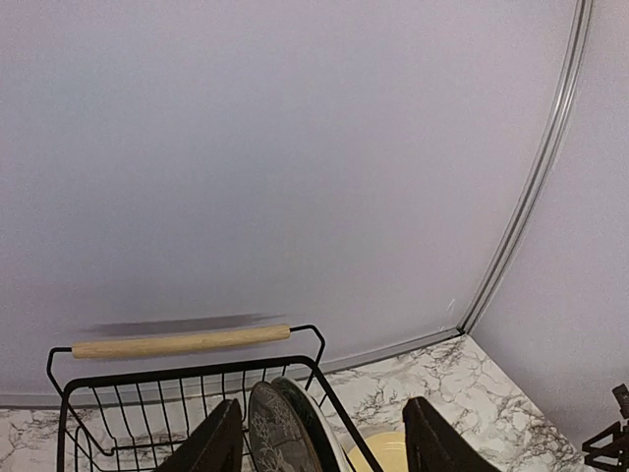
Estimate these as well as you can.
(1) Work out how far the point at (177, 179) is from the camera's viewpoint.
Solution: From the viewpoint of this photo, the point at (177, 179) is 33.8 cm away.
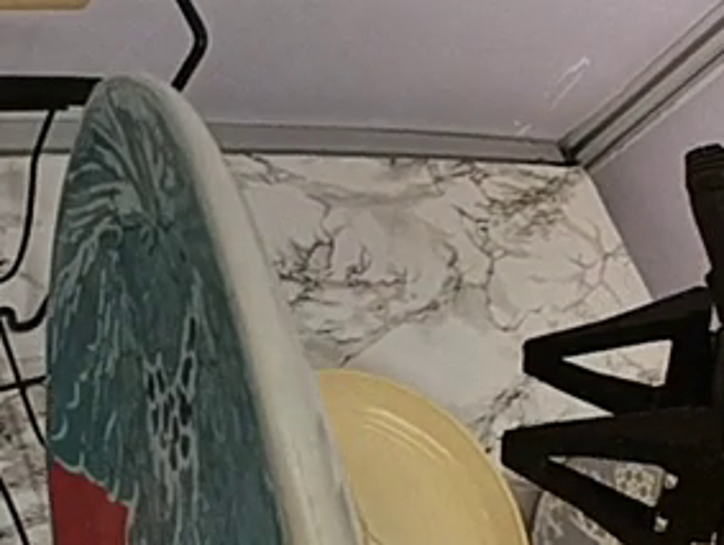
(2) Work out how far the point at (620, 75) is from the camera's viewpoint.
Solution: From the viewpoint of this photo, the point at (620, 75) is 72.2 cm away.
